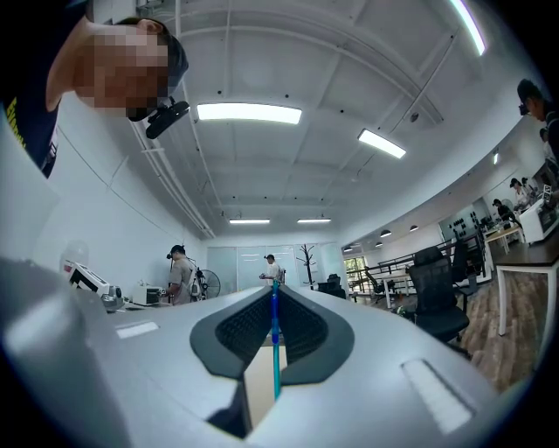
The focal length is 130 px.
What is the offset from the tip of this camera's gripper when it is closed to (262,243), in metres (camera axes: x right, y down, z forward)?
(-0.621, 0.772, 4.772)

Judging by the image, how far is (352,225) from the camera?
15.516 feet

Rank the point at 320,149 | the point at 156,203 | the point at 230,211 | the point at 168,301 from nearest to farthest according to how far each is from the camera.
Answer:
1. the point at 168,301
2. the point at 156,203
3. the point at 320,149
4. the point at 230,211

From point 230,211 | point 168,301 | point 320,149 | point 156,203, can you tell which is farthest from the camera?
point 230,211

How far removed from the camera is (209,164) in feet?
9.141

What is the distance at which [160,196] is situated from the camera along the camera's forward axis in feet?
7.321

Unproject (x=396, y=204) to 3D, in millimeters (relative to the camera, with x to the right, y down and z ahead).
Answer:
(3281, -482, 2956)

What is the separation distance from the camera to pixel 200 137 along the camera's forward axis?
217.5cm

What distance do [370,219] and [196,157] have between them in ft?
17.388

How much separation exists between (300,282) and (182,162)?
513.4 cm

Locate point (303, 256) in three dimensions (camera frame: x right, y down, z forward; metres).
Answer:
(0.928, 1.347, 4.922)

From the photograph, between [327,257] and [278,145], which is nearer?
[278,145]

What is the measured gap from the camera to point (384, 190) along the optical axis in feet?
10.891

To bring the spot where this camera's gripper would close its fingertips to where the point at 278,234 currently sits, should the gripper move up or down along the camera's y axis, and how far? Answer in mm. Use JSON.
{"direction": "down", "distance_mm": 465}

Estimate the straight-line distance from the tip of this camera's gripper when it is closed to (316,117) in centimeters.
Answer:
286.4

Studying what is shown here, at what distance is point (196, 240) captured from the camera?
13.164ft

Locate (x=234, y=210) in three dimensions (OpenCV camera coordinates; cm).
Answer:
(-156.6, -39.1, 448.6)

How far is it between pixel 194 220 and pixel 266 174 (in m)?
2.304

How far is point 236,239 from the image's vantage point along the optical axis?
15.631 ft

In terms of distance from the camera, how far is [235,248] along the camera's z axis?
464.4cm

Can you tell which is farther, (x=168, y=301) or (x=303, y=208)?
(x=303, y=208)

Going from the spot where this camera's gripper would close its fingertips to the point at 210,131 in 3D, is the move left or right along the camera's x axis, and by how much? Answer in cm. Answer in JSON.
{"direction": "left", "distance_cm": 131.7}

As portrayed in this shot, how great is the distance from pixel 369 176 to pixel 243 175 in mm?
3839

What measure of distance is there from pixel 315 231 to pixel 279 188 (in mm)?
2534

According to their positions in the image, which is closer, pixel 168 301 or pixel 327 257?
pixel 168 301

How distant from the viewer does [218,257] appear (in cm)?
440.4

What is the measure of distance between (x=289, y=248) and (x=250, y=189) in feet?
8.544
